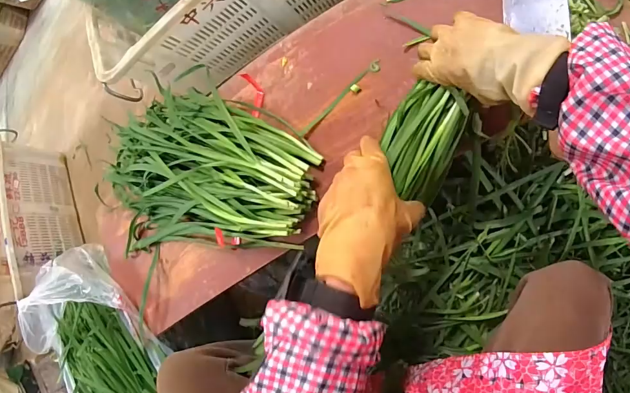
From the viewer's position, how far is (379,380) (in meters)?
0.529

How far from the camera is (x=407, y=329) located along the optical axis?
0.568 m

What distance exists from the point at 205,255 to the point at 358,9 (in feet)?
1.329

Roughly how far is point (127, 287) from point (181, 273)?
15.1 cm

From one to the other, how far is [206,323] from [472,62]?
71.6 cm

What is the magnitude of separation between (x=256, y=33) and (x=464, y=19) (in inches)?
23.66

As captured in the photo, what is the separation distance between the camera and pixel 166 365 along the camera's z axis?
45.7 cm

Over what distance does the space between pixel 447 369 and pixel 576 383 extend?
0.533 feet

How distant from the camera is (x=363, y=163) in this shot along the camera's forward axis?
1.228 feet

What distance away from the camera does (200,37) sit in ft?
2.533

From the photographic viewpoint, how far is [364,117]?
47.3 centimetres

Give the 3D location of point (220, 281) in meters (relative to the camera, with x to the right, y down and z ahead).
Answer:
(-0.138, 0.117, 0.549)

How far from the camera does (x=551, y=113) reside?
0.264 m

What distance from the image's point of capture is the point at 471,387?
34.3 centimetres

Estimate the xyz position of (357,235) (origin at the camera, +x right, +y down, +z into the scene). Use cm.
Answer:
(3.5, 3.3, 33.0)

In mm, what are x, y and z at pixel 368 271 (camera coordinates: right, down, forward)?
(43, 60, 311)

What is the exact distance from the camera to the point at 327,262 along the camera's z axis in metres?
0.337

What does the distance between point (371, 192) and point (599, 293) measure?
0.231 metres
